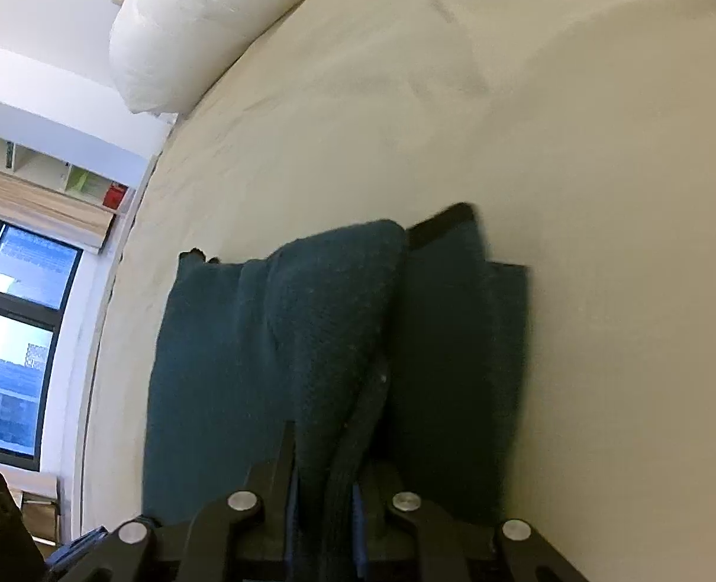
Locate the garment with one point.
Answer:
[339,329]

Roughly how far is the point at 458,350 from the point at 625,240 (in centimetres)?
8.7

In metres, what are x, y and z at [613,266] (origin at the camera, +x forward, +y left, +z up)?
(0.119, -0.102, 0.013)

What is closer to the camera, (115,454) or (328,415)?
(328,415)

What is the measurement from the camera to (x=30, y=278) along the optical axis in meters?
1.72

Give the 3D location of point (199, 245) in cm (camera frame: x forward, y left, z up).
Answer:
(43.3, 19.8, 6.2)

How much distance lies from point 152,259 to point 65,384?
77.96 inches

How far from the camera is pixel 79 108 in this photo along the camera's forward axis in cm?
136.0

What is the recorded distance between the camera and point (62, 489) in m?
1.39

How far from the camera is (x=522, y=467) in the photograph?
0.12 metres

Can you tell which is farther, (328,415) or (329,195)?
(329,195)

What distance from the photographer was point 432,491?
0.10 metres

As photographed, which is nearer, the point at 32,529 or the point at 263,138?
the point at 263,138

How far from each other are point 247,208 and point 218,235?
60mm

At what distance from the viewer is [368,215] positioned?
0.23m

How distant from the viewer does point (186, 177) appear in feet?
2.12

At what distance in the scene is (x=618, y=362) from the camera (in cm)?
10.7
